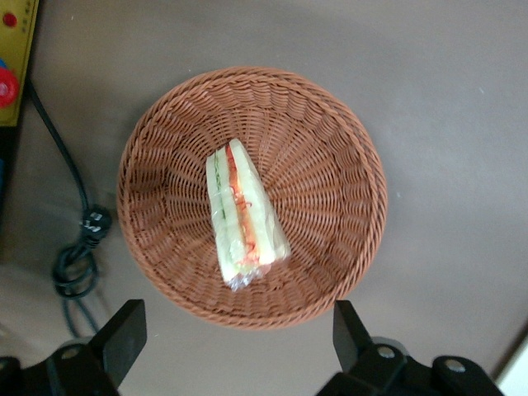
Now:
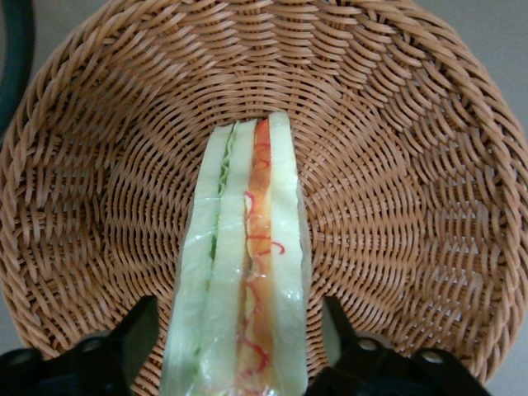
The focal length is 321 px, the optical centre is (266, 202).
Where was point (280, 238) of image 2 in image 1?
[249, 200]
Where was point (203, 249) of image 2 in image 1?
[220, 216]
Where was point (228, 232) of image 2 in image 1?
[227, 206]
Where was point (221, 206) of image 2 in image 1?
[221, 196]
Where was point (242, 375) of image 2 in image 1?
[247, 254]
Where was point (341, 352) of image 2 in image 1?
on the gripper
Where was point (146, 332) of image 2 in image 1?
on the gripper
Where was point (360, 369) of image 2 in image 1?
on the gripper
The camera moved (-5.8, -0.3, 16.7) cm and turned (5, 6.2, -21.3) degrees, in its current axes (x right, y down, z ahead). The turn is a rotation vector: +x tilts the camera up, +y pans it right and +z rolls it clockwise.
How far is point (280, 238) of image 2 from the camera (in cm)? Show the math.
Same point in image 1: (249, 200)
Lens distortion: small
With the camera's turn undone = (249, 200) rotated by (-5, -6.2, 21.3) degrees = (211, 215)
Shift in x = 211 - 280 = -69 px
Pixels from centre = 211 - 266 = -55 px
Depth = (focal length * move right - pixels from centre * move ahead) / shift = (321 * (-5.8) - (-55) * 16.7) / (-69) = (-1861.8 - (-918.5)) / (-69) = -943.3 / (-69) = 13.7 cm
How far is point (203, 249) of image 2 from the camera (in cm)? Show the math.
Same point in image 1: (220, 216)
Lens distortion: small
With the camera's turn undone = (220, 216) rotated by (-5, -6.2, 21.3) degrees = (177, 220)
Shift in y = 220 - 249 = -29 px
Pixels from centre = 220 - 202 = 18 px
Depth = (focal length * move down - pixels from centre * move ahead) / shift = (321 * (-0.3) - 18 * 16.7) / (-29) = (-96.3 - 300.6) / (-29) = -396.9 / (-29) = 13.7 cm
